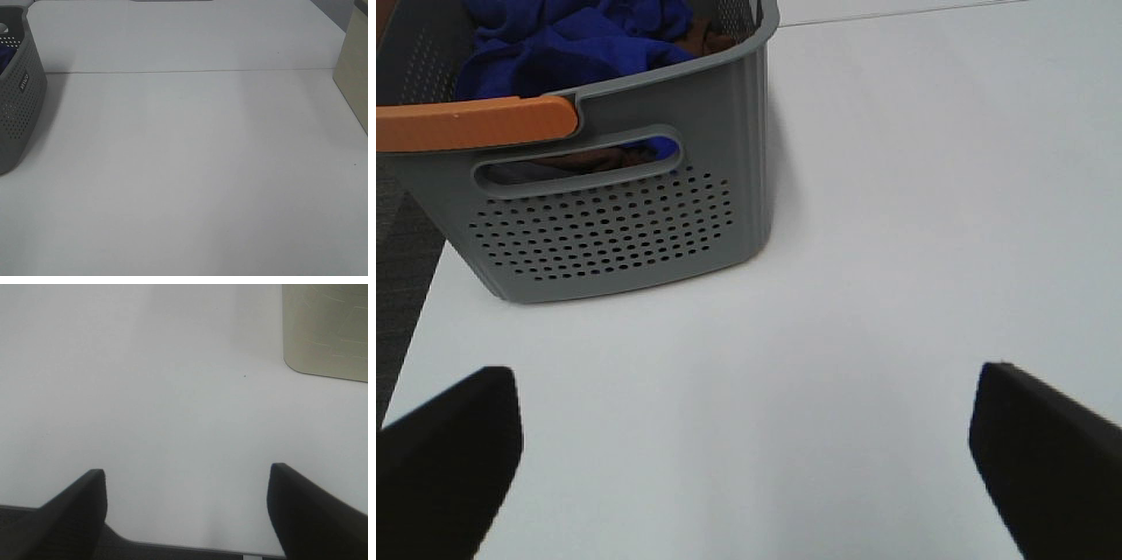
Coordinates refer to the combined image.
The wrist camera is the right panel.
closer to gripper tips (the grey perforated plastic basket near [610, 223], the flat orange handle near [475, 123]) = flat orange handle
